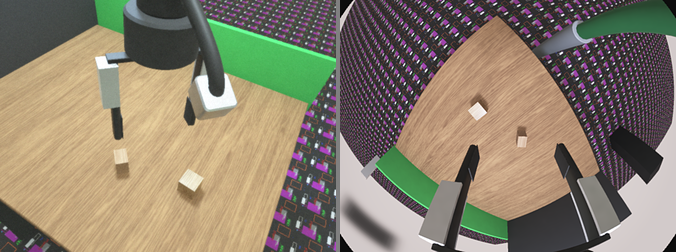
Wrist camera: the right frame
Could you estimate how far the block at pixel (478, 110) is from the camera?
A. 79.2 centimeters
B. 16.9 centimeters
C. 7.8 centimeters
D. 36.6 centimeters
D
Give the depth of pixel (543, 146) relative to the camera.
A. 48.1 centimeters
B. 30.8 centimeters
A
What's the z-distance of pixel (416, 151) from the camera?
A. 83.6 centimeters
B. 47.5 centimeters
C. 258.1 centimeters
D. 146.9 centimeters
B
Tell me how far into the scene pixel (545, 106) sits, measured from the camera.
A. 19.9 centimeters
B. 41.4 centimeters
C. 28.7 centimeters
D. 13.8 centimeters
B
Give me the direct distance from the block at pixel (478, 110) to pixel (606, 137).
A. 436.4 centimeters
B. 934.7 centimeters
C. 203.7 centimeters
D. 95.1 centimeters
C
the depth at pixel (618, 80)?
A. 56.3 centimeters
B. 27.3 centimeters
C. 13.3 centimeters
D. 116.0 centimeters
D
Need the closer of pixel (592, 40) and pixel (607, 147) to the camera.
A. pixel (592, 40)
B. pixel (607, 147)
A
